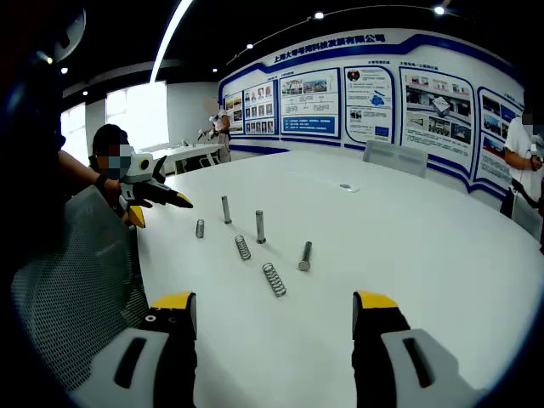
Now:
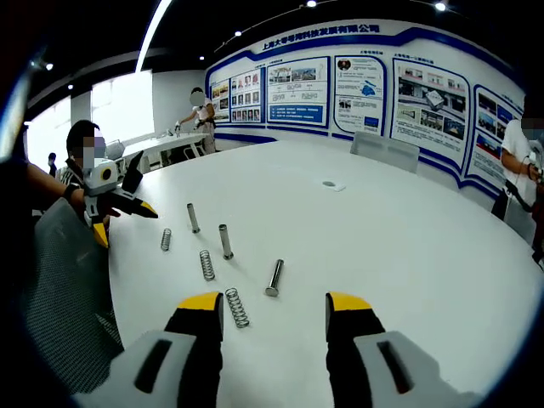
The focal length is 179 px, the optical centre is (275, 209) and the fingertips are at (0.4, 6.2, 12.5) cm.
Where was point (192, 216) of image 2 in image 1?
[226, 207]
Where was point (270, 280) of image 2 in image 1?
[302, 256]
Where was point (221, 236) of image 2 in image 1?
[256, 223]
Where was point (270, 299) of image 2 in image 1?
[303, 273]
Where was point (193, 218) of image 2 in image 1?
[226, 210]
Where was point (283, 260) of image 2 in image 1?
[311, 242]
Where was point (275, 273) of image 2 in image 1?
[306, 250]
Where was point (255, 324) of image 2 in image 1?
[290, 294]
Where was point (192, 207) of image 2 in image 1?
[226, 200]
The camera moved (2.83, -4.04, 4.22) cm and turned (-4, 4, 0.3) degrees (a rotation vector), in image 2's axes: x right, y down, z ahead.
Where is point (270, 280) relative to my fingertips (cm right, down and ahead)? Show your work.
Same point in image 1: (302, 256)
Lens distortion: small
Corrected for the turn = (302, 256) rotated by (4, -4, -0.3) degrees = (289, 242)
Parallax in y = 242 - 280 = -38 px
Pixels from centre = 242 - 209 = 33 px
Depth = (focal length · move down - pixels from centre · move ahead) / parallax = (179 · (-4.04) - 33 · 4.22) / (-38) = (-723.16 - 139.26) / (-38) = -862.42 / (-38) = 22.7 cm
Right of the camera ≈ -0.6 cm
Down from the camera ≈ 9.4 cm
Offset = (right, down, depth) - fingertips = (-0.6, 9.4, 22.7) - (0.4, 6.2, 12.5) = (-1.0, 3.2, 10.2) cm
Between the fingers? no
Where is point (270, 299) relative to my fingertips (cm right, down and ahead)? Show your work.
Same point in image 1: (303, 273)
Lens distortion: too large to triangulate
Depth by eye ≈ 20.6 cm
Right of the camera ≈ -0.6 cm
Down from the camera ≈ 11.3 cm
Offset = (right, down, depth) - fingertips = (-0.6, 11.3, 20.6) - (0.4, 6.2, 12.5) = (-1.0, 5.1, 8.1) cm
Between the fingers? no
